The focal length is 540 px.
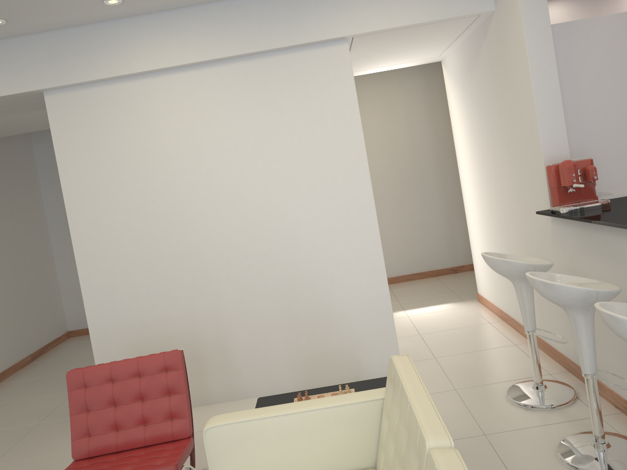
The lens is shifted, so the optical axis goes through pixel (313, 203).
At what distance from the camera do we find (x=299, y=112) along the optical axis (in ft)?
14.3

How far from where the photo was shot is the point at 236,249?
4424 mm

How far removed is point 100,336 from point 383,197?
14.8ft

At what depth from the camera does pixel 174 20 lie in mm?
4256

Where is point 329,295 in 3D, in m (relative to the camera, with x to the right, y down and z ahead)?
(0.13, 0.76, 4.44)

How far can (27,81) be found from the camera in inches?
169

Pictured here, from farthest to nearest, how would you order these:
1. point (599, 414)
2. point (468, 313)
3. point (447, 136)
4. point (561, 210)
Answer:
point (447, 136) → point (468, 313) → point (561, 210) → point (599, 414)

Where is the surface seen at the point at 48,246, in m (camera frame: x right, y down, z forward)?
(-3.82, 0.63, 7.82)

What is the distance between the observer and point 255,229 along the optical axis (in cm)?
441

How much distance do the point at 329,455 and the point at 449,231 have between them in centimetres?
589

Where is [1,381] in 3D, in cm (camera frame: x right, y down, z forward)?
(-359, 206, 624)

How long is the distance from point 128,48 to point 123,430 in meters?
2.80

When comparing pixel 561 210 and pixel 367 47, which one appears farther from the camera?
pixel 367 47

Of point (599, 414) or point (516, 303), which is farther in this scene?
point (516, 303)

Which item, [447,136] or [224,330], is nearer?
[224,330]

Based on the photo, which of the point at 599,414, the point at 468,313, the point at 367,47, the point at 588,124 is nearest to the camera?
the point at 599,414

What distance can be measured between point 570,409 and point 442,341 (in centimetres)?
170

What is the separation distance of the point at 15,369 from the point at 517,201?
6.02 m

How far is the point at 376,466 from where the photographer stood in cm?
231

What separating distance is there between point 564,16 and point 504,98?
226cm

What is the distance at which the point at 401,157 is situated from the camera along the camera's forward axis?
25.6 ft

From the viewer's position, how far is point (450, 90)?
19.3 ft

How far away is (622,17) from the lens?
12.9 feet
